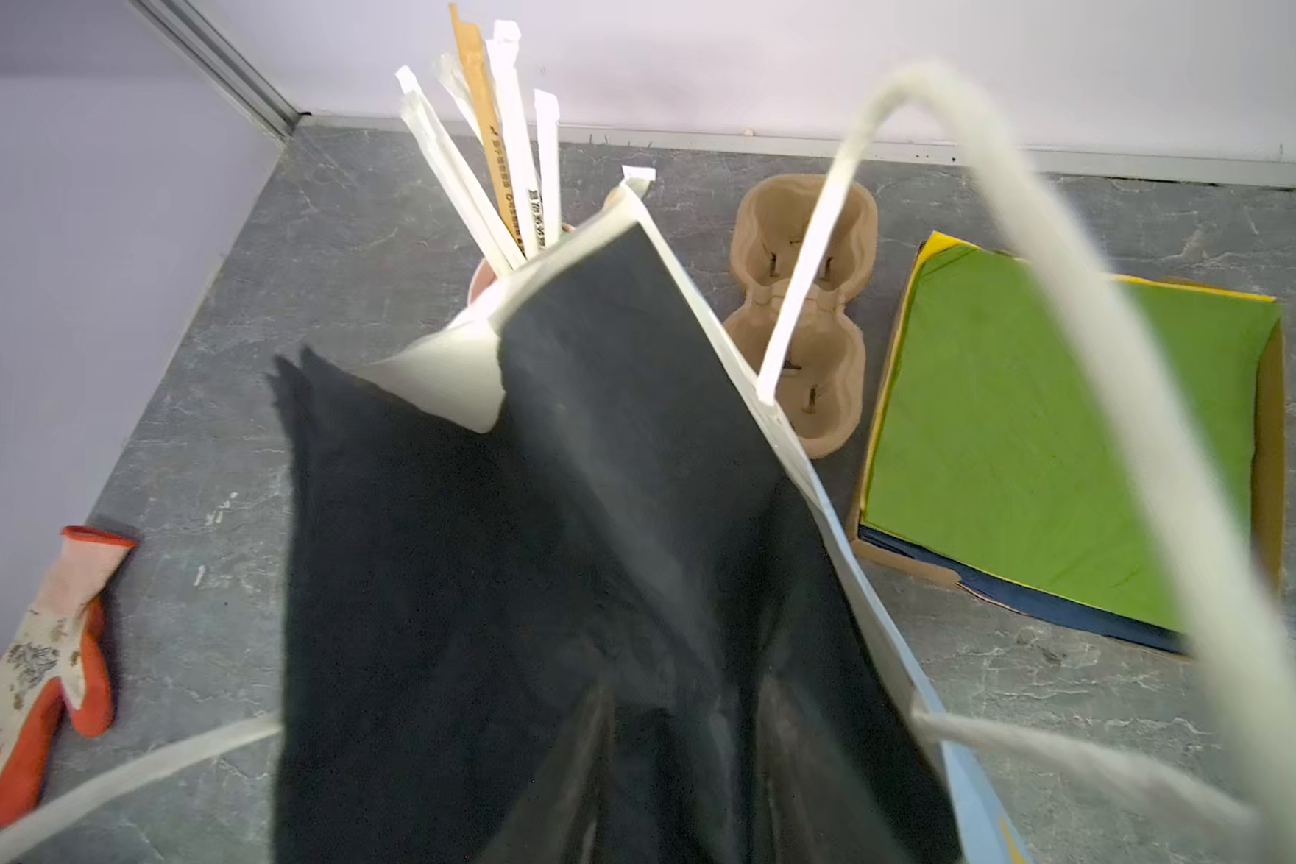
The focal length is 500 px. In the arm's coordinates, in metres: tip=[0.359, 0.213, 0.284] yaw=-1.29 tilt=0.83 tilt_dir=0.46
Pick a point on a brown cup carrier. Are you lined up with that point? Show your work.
Brown cup carrier: at (824, 366)
Where the gripper would land if lowered vertically: (752, 641)
Error right in the picture ≈ 0.063 m
Error up in the picture ≈ 0.174 m
Picture right, in the arm's axes = (cos(yaw), sin(yaw)) = (cos(-1.29), sin(-1.29)) = (0.277, -0.961)
Picture up, in the arm's axes = (-sin(yaw), cos(yaw)) = (0.961, 0.277)
Move = error right × picture right + error up × picture up = 0.063 × (0.277, -0.961) + 0.174 × (0.961, 0.277) = (0.185, -0.012) m
New position = tip + move = (0.359, 0.213) + (0.185, -0.012) = (0.544, 0.201) m
Length of the move = √(0.185² + (-0.012)²) = 0.185 m
Lined up (within 0.02 m)? 0.185 ≥ 0.02, so no
